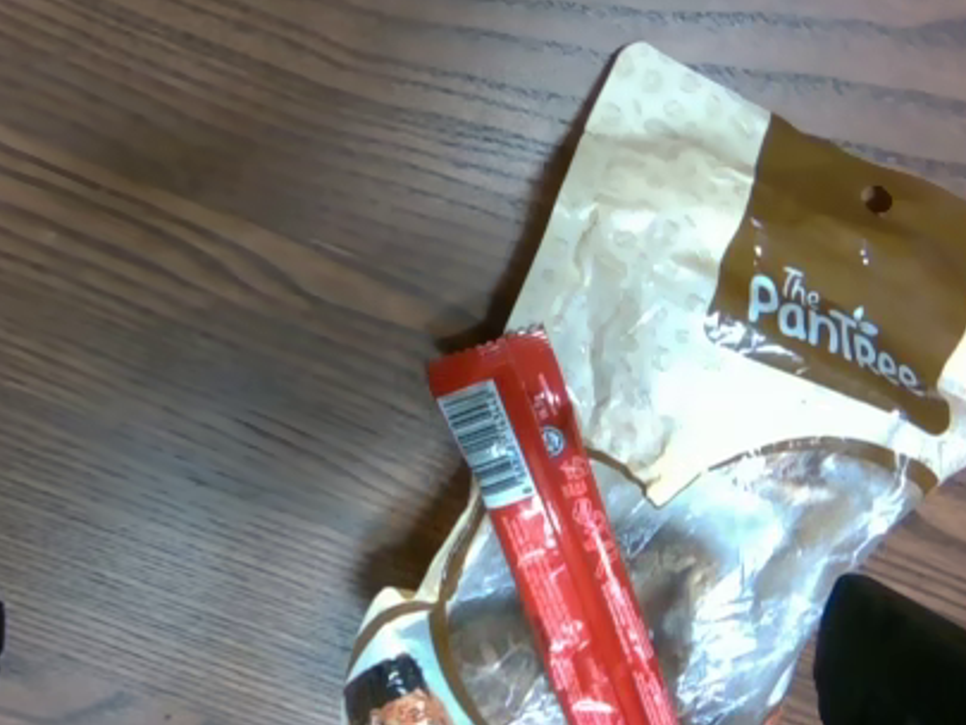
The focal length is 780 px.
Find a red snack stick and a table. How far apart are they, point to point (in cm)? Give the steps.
Red snack stick: at (566, 556), depth ≈ 20.2 cm
Table: at (106, 273), depth ≈ 21.4 cm
Difference in the image plane ≈ 14.5 cm
Depth difference = 21.4 − 20.2 = 1.2 cm
Distance = √(difference in the image plane² + depth difference²) = √(14.5² + 1.2²) = 14.5 cm
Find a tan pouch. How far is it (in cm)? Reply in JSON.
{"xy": [773, 323], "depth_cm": 19.2}
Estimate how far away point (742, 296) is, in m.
0.192
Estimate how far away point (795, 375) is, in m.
0.193
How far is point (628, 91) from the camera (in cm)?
19.8
